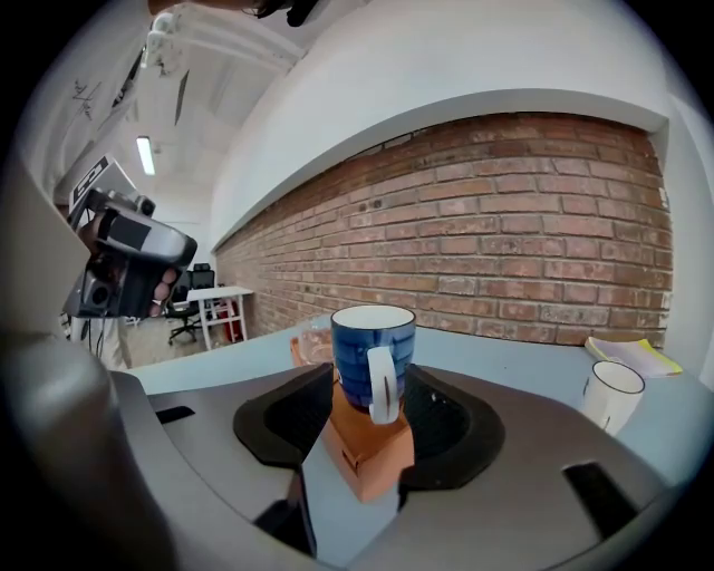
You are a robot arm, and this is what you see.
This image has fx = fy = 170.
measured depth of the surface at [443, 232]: 47 cm
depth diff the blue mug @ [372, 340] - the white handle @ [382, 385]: 2 cm
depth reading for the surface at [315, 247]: 83 cm
